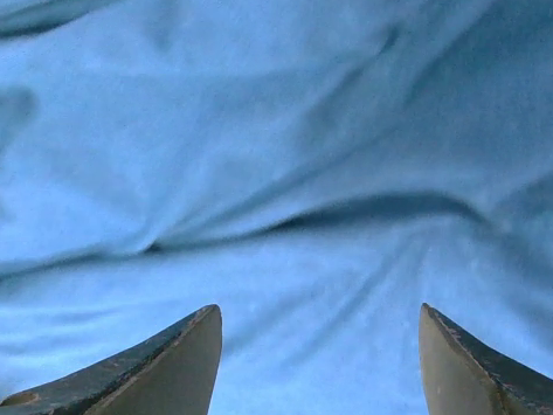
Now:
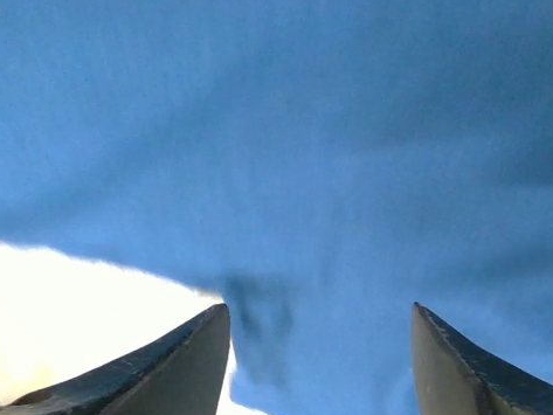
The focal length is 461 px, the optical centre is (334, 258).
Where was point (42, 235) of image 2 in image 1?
hidden
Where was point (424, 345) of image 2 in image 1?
on the gripper
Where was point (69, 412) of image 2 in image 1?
on the gripper
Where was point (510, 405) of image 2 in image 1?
on the gripper
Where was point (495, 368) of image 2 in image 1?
on the gripper
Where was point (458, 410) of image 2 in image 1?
on the gripper
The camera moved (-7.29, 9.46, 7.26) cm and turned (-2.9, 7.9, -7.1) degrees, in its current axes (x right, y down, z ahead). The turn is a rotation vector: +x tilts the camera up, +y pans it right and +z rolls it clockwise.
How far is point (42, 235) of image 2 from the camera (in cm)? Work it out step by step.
In image 1: hidden, so can't triangulate
Estimated depth ≈ 28.5 cm
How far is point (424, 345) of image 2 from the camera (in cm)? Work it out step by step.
In image 1: it moves with the camera, so can't triangulate
Estimated depth ≈ 12.5 cm
